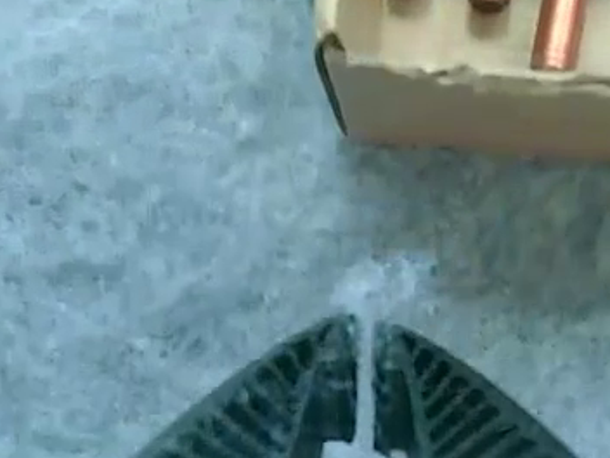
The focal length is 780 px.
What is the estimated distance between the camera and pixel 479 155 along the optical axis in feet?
0.54

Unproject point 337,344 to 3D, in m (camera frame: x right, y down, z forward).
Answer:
(0.005, 0.018, 0.122)

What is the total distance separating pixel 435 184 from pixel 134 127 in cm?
6.7

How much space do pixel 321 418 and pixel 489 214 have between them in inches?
2.59

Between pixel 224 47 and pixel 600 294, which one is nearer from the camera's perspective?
pixel 600 294

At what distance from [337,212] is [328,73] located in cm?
4.2

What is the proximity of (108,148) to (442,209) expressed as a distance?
0.241 feet

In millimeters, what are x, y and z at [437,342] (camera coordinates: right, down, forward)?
(27, 23, 158)

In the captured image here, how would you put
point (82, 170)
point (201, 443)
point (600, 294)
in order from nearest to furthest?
point (201, 443), point (600, 294), point (82, 170)

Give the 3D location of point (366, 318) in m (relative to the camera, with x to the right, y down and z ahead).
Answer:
(0.013, 0.018, 0.161)

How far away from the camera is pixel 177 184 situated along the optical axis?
0.17m

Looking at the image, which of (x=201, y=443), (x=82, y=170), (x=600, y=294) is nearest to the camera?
(x=201, y=443)

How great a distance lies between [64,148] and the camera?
0.583ft

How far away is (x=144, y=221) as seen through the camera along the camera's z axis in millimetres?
172

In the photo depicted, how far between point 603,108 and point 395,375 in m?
0.06

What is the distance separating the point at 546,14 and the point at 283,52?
0.06m

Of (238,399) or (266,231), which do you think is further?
(266,231)

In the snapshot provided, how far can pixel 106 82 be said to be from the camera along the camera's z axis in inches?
7.08

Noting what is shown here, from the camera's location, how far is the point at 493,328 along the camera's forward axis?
15.7 centimetres

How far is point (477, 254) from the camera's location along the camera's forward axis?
0.16 metres

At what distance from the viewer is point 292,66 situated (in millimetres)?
175

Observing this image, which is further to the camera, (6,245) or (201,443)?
(6,245)

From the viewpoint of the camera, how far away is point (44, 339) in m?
0.17
